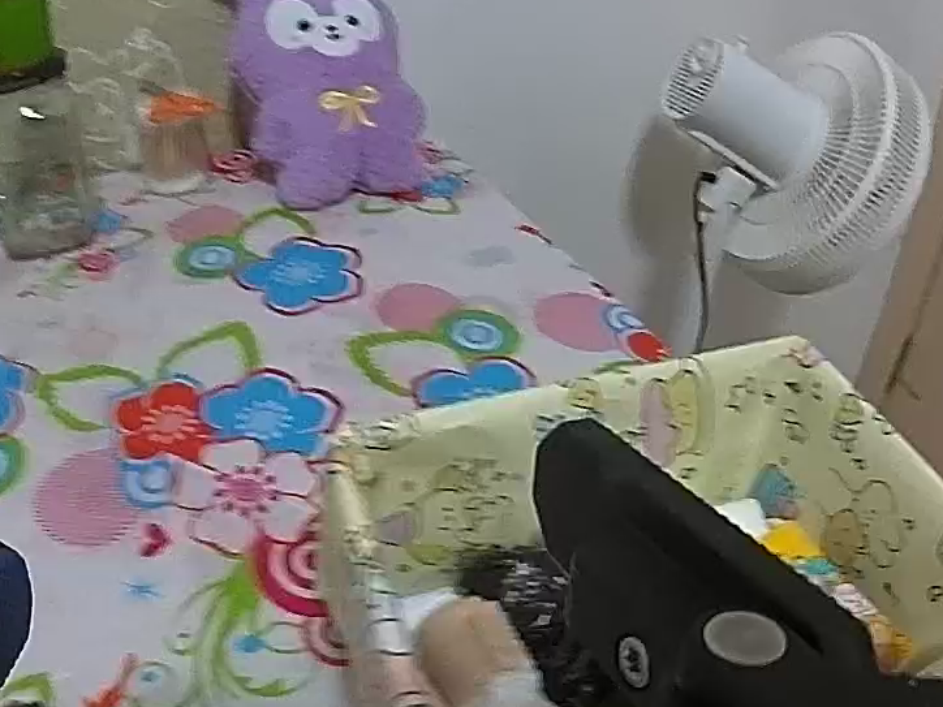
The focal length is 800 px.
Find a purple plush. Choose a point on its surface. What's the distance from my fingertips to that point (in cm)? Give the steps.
Where the fingertips would meet: at (355, 528), depth ≈ 13.1 cm
Purple plush: at (317, 41), depth ≈ 58.5 cm
Ahead = object depth − fingertip depth = 58.5 − 13.1 = 45.4 cm
Right of the fingertips ≈ -3.0 cm
Down from the fingertips ≈ -24.7 cm
Straight-line distance = √(ahead² + right² + down²) = √(45.4² + (-3.0)² + (-24.7)²) = 51.8 cm
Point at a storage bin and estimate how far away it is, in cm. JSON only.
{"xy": [765, 422], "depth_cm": 29.8}
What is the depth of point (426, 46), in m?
0.73
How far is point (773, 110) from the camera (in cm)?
67.6
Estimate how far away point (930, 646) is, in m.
0.21
